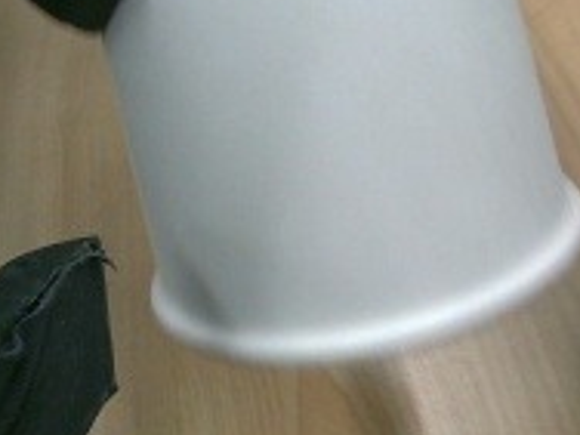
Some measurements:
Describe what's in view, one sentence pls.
A blurry close-up of a plain white cup with a rolled rim, over a wood-grain surface with a dark piece of material with a frayed edge at the lower left.
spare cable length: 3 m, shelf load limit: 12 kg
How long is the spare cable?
The spare cable is 3 m long.
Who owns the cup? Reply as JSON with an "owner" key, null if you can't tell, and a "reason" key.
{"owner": null, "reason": "can't tell from the photo"}
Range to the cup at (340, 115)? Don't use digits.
Ninety-seven millimetres.
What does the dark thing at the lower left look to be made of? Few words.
Dark fabric, frayed at the edge
